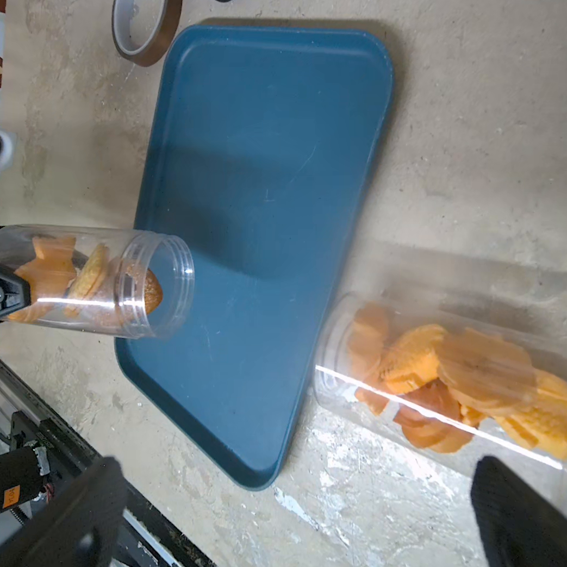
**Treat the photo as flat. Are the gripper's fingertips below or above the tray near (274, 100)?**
Below

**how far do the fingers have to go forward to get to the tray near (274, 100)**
Roughly 23.1 cm

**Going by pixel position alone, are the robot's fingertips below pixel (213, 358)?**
Yes

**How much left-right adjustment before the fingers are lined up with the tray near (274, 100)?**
1.8 cm left

